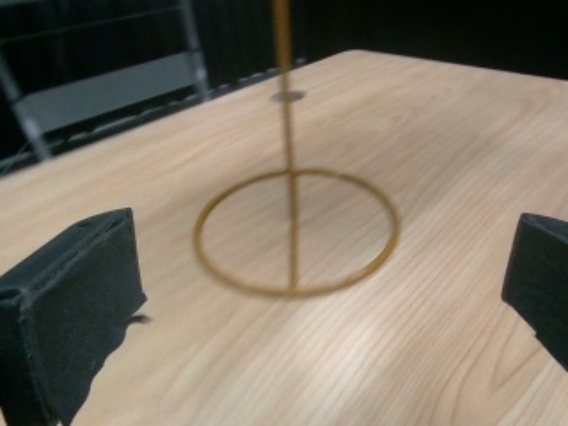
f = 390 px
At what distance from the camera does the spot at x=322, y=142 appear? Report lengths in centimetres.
Maybe 42.2 centimetres.
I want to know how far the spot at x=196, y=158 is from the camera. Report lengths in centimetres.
The camera is 41.7 centimetres from the spot at x=196, y=158.
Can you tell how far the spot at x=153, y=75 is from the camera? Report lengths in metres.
It's about 1.740 metres away.
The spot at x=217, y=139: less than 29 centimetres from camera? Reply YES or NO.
NO.
